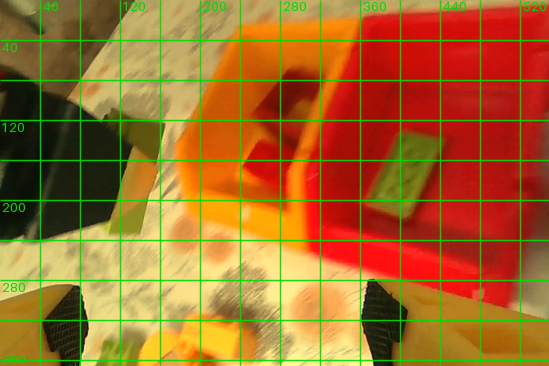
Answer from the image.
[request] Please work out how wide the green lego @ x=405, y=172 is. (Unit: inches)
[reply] It's about 1.3 inches across.
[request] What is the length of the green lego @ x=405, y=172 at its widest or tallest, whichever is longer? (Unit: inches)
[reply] I'd say 2.6 inches.
